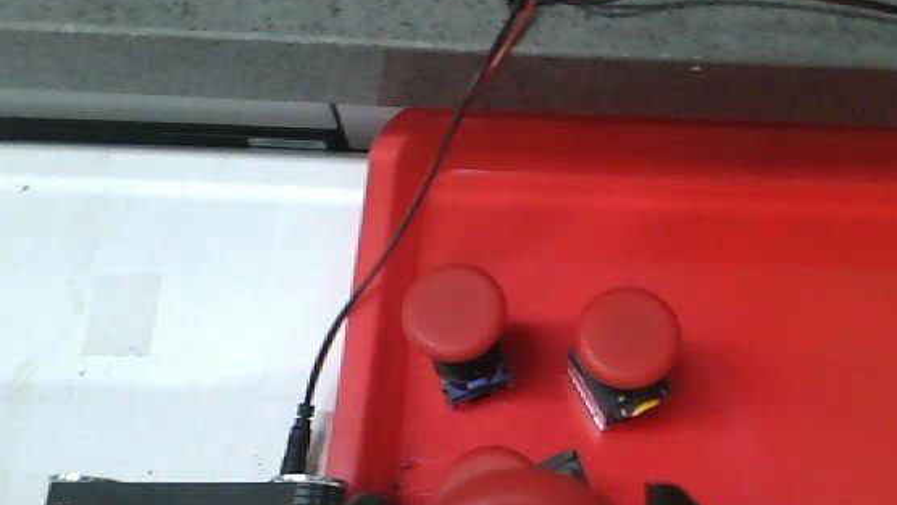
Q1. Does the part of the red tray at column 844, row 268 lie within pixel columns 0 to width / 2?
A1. no

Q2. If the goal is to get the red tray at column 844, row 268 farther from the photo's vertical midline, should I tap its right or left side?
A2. left

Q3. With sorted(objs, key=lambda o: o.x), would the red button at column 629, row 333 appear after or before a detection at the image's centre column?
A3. after

